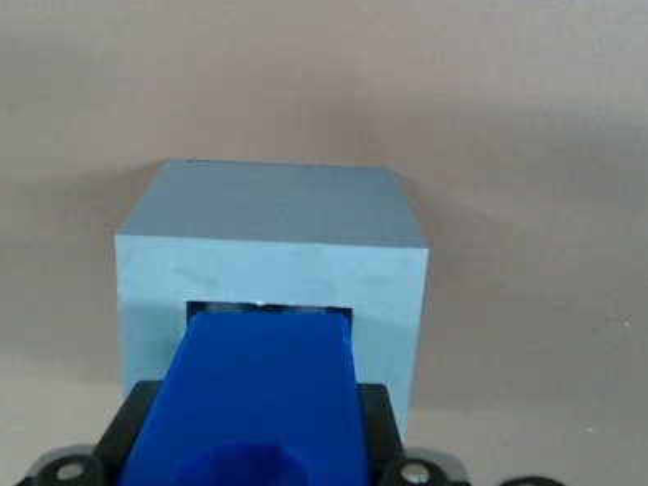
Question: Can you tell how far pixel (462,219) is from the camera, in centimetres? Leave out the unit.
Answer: 26.6

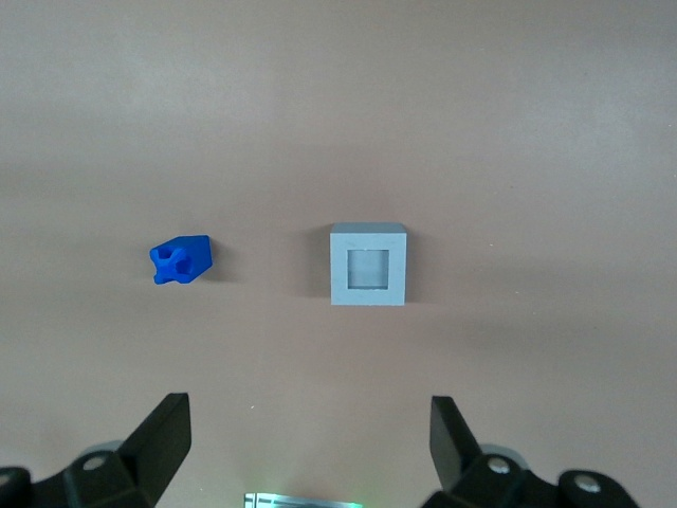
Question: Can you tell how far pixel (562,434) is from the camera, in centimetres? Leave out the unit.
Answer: 62.2

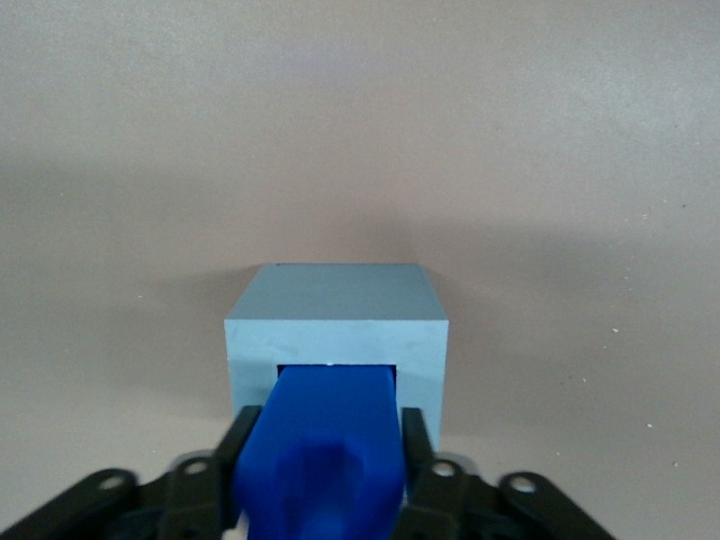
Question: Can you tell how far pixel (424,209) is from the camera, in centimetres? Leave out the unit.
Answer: 23.9

